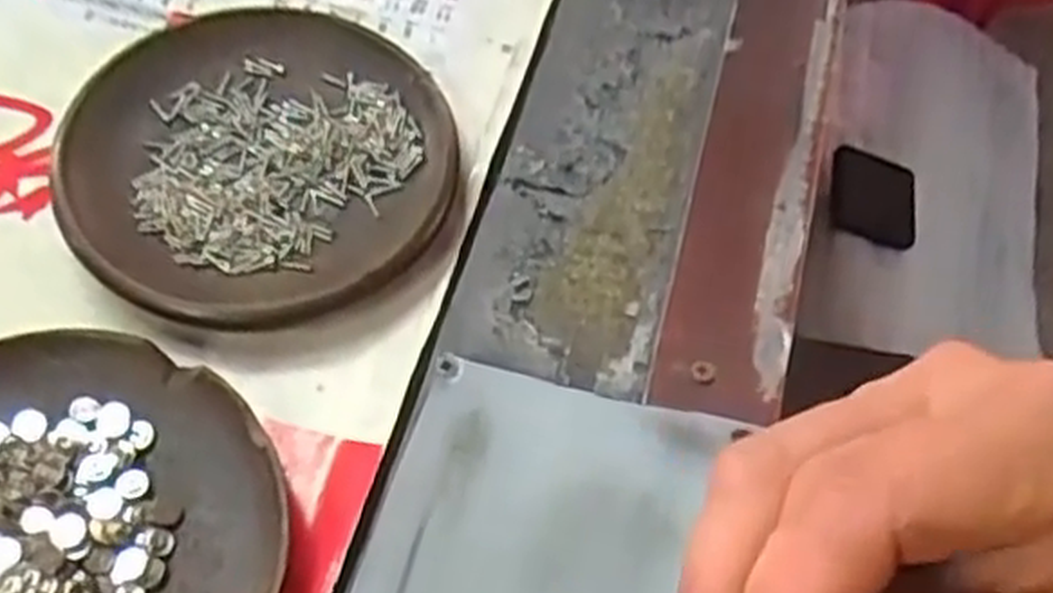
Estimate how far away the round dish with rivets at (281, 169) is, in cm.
32.6
